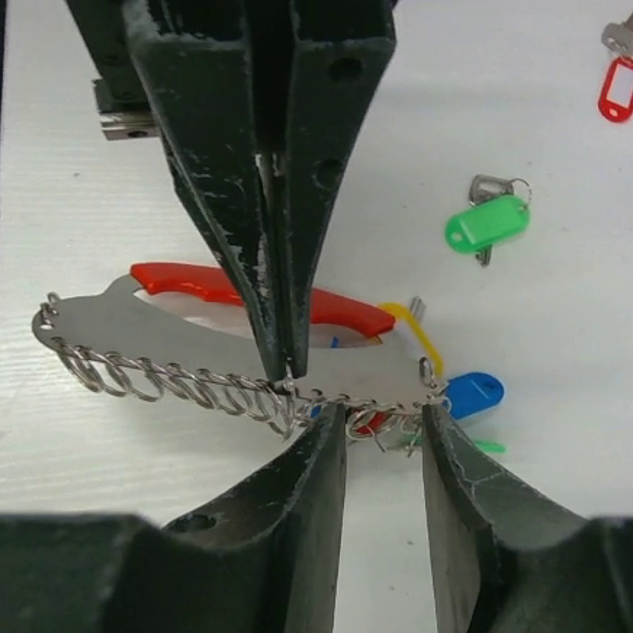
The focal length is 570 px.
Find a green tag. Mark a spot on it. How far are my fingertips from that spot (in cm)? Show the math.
Where the fingertips would meet: at (385, 414), depth ~ 14.9 cm
Green tag: at (500, 218), depth ~ 29.7 cm
Ahead = object depth - fingertip depth = 29.7 - 14.9 = 14.8 cm
Right of the fingertips ~ 5.8 cm
Down from the fingertips ~ -8.6 cm
Straight-line distance = sqrt(ahead**2 + right**2 + down**2) = sqrt(14.8**2 + 5.8**2 + (-8.6)**2) = 18.1 cm
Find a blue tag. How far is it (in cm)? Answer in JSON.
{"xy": [474, 392], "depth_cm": 25.9}
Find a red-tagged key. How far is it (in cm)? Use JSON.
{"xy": [626, 73], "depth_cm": 34.9}
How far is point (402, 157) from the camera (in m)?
0.30
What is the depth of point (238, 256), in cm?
15.4
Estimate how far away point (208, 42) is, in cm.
10.1
